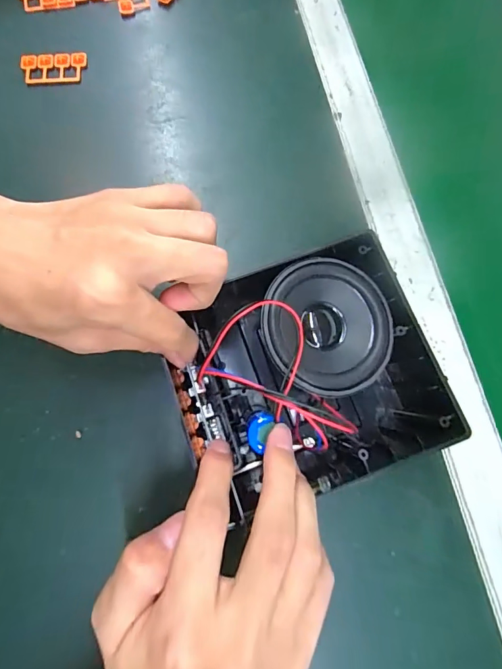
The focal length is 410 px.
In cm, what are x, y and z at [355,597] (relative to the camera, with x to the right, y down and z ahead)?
(6.2, 14.7, 28.9)

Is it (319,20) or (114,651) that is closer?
(114,651)

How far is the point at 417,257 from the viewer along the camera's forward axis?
0.309 m

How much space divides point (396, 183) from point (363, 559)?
0.259 meters

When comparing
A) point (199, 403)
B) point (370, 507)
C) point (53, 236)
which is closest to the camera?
point (53, 236)

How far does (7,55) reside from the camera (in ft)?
1.070

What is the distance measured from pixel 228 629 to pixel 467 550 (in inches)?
7.14

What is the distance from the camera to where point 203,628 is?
0.183 meters

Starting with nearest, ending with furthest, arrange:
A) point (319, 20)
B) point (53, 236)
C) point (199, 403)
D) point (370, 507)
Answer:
1. point (53, 236)
2. point (199, 403)
3. point (370, 507)
4. point (319, 20)

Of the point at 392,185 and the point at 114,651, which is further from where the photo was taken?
the point at 392,185

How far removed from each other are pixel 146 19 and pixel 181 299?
0.986ft

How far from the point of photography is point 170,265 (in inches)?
7.03

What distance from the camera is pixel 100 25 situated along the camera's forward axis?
0.315 metres

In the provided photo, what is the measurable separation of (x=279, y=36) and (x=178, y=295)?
289 mm

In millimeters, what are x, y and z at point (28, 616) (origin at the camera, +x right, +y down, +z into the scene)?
(-136, 160, 290)

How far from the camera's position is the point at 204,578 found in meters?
0.187

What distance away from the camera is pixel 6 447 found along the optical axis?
287 mm

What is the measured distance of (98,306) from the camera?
166mm

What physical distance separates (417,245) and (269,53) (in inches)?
8.46

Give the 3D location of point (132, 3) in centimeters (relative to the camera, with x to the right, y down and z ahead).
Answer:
(-10.7, -30.0, 30.8)

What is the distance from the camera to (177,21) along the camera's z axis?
1.056 feet

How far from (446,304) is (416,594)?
18.2 cm

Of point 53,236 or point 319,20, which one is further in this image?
point 319,20
